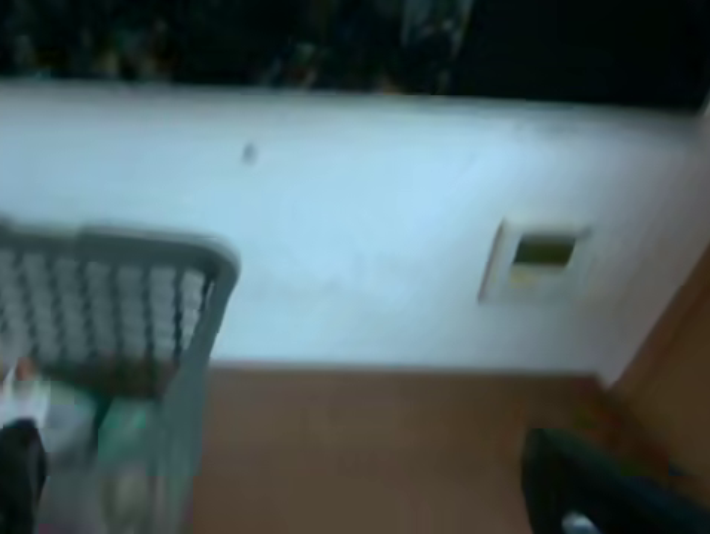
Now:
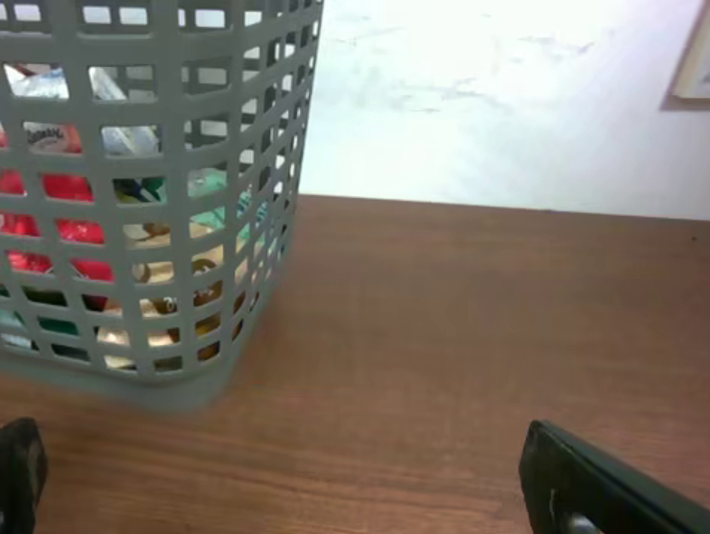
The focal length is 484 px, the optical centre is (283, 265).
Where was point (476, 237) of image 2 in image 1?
[345, 403]
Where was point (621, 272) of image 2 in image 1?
[445, 438]
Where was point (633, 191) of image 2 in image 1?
[465, 352]
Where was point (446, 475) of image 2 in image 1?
out of view
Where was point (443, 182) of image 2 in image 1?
[324, 346]
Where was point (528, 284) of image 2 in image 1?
[376, 457]
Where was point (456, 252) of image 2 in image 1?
[329, 423]
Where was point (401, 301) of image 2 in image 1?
[282, 484]
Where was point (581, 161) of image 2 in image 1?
[426, 333]
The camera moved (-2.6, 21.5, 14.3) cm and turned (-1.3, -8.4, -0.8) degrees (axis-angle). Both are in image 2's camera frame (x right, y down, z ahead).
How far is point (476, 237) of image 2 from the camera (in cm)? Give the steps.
Match in image 1: (345, 403)
Lens distortion: small
Corrected for the turn = (345, 403) rotated by (1.3, 8.4, 0.8) degrees = (416, 396)
Parallax in y = 396 - 237 = 159 px
Pixels from centre = 396 - 265 = 131 px
Depth = (focal length * move down - pixels from centre * move ahead) / parallax = (484 * 21.5 - 131 * 14.3) / 159 = (10406 - 1873.3) / 159 = 8532.7 / 159 = 53.7 cm
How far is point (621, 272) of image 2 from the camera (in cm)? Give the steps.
Match in image 1: (445, 438)
Lens distortion: small
Corrected for the turn = (445, 438) rotated by (1.3, 8.4, 0.8) degrees = (524, 439)
Parallax in y = 439 - 272 = 167 px
Pixels from centre = 439 - 265 = 174 px
Depth = (focal length * move down - pixels from centre * move ahead) / parallax = (484 * 21.5 - 174 * 14.3) / 167 = (10406 - 2488.2) / 167 = 7917.8 / 167 = 47.4 cm
